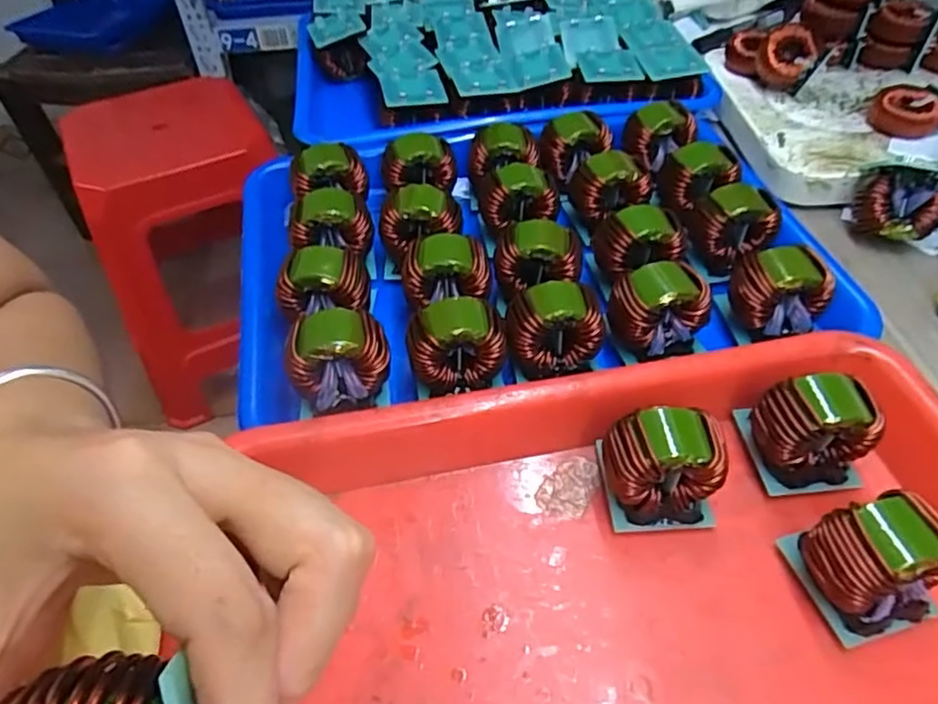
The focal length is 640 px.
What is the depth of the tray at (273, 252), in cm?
38.9
